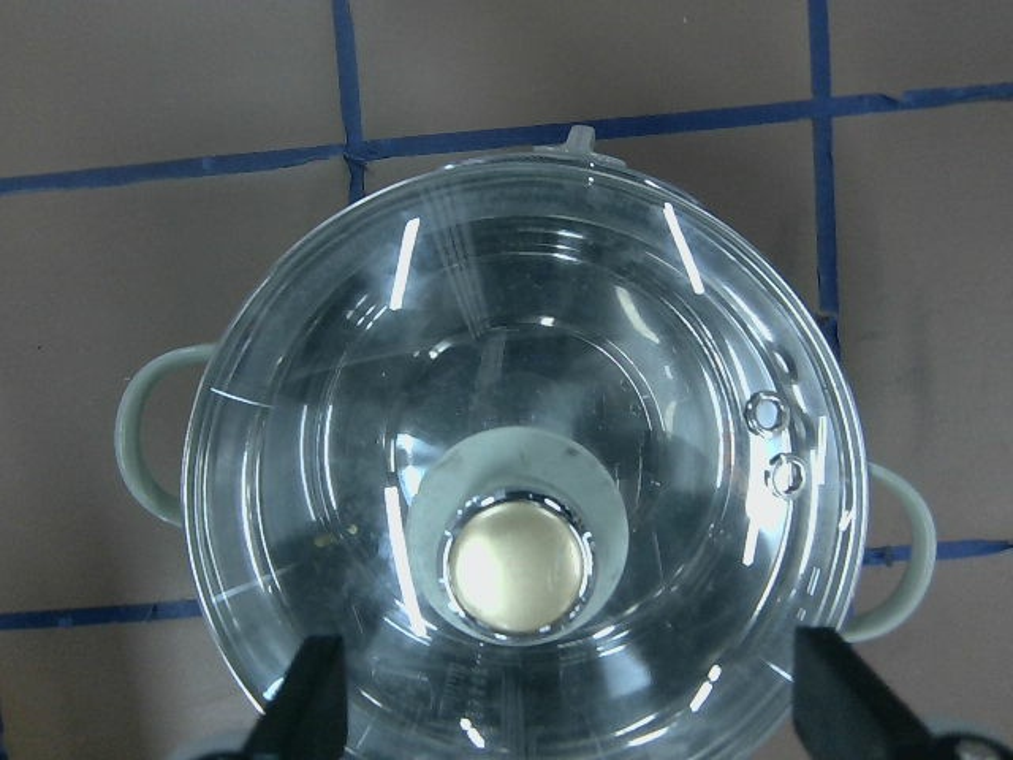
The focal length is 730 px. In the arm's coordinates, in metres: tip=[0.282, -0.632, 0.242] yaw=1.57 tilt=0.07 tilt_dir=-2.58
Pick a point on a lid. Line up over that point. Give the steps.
Lid: at (526, 442)
Going straight down, the gripper lands at: (560, 587)
Gap right in the image ≈ -0.009 m
Gap up in the image ≈ 0.037 m
Image right, in the arm's axes = (cos(yaw), sin(yaw)) = (cos(1.57), sin(1.57)) = (0.001, 1.000)
Image up, in the arm's axes = (-sin(yaw), cos(yaw)) = (-1.000, 0.001)
Move = gap right · image right + gap up · image up = -0.009 · (0.001, 1.000) + 0.037 · (-1.000, 0.001) = (-0.037, -0.009) m
Goal = tip + move = (0.282, -0.632) + (-0.037, -0.009) = (0.245, -0.641) m
Distance to move = √((-0.037)² + (-0.009)²) = 0.038 m
Lined up to begin with (within 0.02 m)? 0.038 ≥ 0.02, so no
